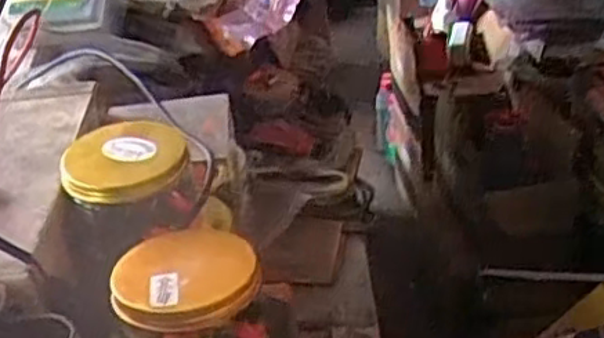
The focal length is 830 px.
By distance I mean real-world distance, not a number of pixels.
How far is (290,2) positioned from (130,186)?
20.90 inches

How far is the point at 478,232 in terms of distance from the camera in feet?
5.745

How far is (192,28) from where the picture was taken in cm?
95.7

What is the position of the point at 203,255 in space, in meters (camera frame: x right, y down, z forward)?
(-0.057, 0.051, 0.487)

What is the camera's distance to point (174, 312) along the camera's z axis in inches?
17.60

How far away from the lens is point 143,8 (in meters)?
0.966

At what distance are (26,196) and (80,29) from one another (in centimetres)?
37.3

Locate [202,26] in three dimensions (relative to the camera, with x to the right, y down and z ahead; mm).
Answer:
(-115, -164, 958)

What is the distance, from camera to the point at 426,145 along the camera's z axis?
2172 millimetres

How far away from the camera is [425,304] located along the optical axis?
5.808 feet

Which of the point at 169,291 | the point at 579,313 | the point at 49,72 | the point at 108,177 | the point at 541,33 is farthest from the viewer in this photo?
the point at 541,33

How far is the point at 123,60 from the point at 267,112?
179 millimetres

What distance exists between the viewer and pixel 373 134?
9.732ft

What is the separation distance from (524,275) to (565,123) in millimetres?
635

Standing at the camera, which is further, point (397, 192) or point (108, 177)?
point (397, 192)

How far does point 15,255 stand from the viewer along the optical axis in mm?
469

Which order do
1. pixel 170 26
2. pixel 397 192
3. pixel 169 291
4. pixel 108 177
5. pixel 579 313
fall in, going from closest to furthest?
pixel 169 291 < pixel 108 177 < pixel 170 26 < pixel 579 313 < pixel 397 192

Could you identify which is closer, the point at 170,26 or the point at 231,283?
the point at 231,283

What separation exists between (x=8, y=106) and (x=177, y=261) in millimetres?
256

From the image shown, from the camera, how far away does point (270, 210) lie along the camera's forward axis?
80.4 cm

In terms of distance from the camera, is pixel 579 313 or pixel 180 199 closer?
pixel 180 199

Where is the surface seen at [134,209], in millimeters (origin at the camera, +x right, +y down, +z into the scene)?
(-108, 26, 538)

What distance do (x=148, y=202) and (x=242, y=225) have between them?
9.27 inches
